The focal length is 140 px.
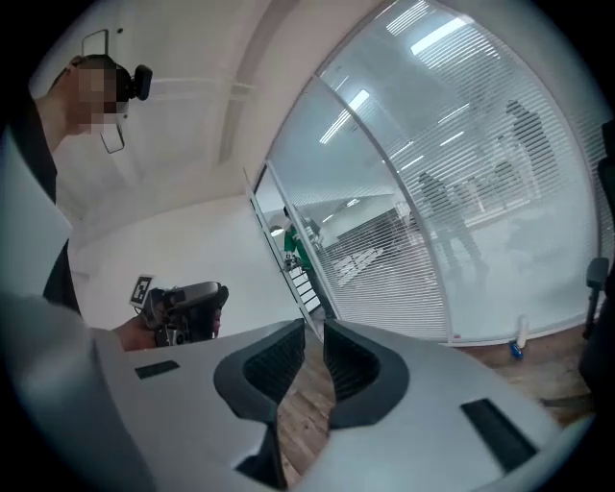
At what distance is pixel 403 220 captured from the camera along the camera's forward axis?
2.576 feet

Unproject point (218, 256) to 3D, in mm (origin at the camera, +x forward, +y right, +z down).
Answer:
(2003, -1386, 129)

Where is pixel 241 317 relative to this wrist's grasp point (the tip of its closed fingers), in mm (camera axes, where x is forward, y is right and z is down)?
(1788, -985, 973)

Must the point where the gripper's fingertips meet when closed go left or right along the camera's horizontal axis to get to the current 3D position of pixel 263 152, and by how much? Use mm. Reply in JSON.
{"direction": "left", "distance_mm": 569}

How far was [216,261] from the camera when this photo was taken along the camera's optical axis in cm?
197.6

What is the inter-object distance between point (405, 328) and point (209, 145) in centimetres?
353.1

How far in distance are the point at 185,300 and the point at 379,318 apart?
135.8 centimetres

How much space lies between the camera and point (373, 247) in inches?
39.59

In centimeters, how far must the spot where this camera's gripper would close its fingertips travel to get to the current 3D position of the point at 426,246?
92.1

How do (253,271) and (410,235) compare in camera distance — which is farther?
(253,271)

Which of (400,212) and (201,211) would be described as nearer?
(400,212)

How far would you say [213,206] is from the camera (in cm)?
216.6

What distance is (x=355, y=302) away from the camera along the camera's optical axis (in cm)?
130.5

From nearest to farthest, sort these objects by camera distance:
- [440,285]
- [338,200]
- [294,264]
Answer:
1. [440,285]
2. [338,200]
3. [294,264]

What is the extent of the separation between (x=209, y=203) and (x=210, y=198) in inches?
4.66

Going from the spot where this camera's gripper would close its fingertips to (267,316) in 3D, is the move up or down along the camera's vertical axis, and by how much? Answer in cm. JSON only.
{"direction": "down", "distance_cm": 98.3}

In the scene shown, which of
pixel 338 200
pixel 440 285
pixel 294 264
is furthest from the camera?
pixel 294 264

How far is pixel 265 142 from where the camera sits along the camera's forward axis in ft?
4.936

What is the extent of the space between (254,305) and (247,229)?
119.9cm

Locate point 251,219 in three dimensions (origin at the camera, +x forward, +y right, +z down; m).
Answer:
(2.310, -0.973, -0.471)

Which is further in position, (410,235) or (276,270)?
(276,270)

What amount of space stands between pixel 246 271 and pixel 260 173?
1.440 metres

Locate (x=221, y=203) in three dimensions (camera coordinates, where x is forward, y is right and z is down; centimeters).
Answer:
(222.2, -151.5, -76.7)

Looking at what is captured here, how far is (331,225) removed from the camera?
1244 millimetres

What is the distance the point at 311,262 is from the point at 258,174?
1426mm

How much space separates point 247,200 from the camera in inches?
93.62

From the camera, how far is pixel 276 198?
1.790m
